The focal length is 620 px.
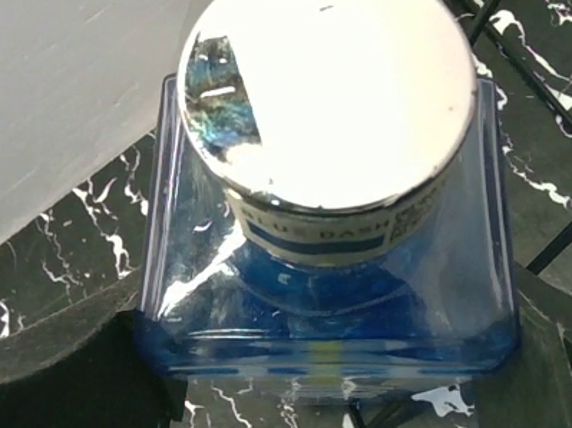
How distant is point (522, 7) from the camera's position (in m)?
0.41

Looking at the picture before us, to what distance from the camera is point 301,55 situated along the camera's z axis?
0.237 ft

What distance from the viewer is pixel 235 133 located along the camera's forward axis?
6.9cm

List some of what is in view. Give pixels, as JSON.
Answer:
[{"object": "round silver cap", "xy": [330, 254]}]

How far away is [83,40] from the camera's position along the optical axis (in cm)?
44.3

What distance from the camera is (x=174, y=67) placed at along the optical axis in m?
0.49

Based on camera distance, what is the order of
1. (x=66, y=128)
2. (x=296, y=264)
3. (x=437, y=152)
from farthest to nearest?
(x=66, y=128) > (x=296, y=264) > (x=437, y=152)

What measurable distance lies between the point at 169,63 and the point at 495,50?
246 millimetres

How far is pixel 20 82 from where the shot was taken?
44.4cm

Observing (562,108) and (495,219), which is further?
(562,108)

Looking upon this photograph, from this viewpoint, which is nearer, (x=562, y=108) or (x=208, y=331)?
(x=208, y=331)

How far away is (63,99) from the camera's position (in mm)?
468

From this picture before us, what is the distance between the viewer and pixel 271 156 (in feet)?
0.22

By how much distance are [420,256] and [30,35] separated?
0.40 metres

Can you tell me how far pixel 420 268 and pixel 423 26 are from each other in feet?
0.13

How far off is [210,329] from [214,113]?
39 millimetres

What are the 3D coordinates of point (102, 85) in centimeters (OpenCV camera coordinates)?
(-13.7, -9.8, 47.5)

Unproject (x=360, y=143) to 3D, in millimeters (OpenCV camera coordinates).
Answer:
(8, -8, 67)
